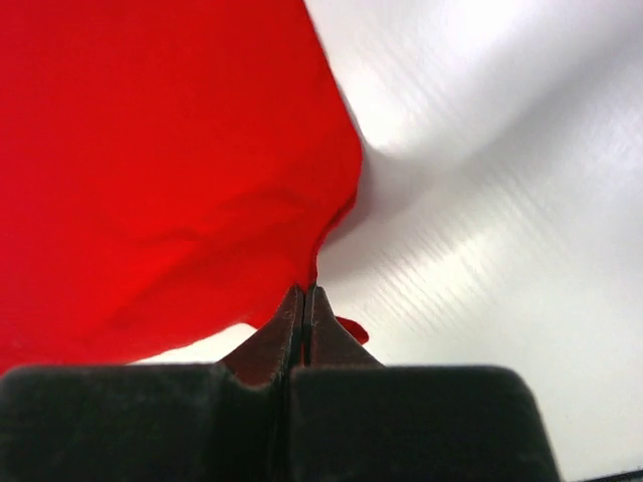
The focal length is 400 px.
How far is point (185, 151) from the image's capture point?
0.231 meters

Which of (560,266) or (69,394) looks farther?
(560,266)

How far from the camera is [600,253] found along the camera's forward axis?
173mm

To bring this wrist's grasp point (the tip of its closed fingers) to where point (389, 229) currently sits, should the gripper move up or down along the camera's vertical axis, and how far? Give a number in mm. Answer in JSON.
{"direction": "up", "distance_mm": 27}

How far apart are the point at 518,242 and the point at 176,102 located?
0.634 feet

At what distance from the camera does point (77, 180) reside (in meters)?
0.276

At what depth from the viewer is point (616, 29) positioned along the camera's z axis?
0.463 feet

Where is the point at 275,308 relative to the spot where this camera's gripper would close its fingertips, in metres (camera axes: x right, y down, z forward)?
(-0.026, 0.023, 0.109)

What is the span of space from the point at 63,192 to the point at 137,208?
0.070 meters

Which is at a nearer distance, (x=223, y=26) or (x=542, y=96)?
(x=542, y=96)

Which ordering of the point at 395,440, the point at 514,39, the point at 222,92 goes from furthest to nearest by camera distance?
the point at 222,92
the point at 514,39
the point at 395,440

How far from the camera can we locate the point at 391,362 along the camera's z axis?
24.4cm

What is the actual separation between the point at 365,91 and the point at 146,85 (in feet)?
0.412

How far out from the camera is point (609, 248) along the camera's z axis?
171 mm

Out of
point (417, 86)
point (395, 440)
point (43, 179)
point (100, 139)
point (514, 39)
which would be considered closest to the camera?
point (395, 440)

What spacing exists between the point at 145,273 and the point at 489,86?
255 mm

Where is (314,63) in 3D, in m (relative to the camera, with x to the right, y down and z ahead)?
(-0.004, -0.084, 0.184)

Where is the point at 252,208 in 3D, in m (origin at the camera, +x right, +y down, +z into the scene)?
(-0.041, -0.020, 0.229)

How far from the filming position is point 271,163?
0.211 m

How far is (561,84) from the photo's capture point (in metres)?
0.154

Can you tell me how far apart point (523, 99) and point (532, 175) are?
0.106 feet

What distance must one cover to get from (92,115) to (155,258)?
10.1 centimetres

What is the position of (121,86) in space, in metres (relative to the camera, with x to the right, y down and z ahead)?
(-0.118, -0.091, 0.227)

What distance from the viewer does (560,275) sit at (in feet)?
0.603

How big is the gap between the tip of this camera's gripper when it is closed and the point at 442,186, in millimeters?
87

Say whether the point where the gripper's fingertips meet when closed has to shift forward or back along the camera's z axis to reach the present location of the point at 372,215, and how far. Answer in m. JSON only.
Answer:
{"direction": "forward", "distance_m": 0.059}

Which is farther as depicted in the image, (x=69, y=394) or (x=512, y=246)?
(x=512, y=246)
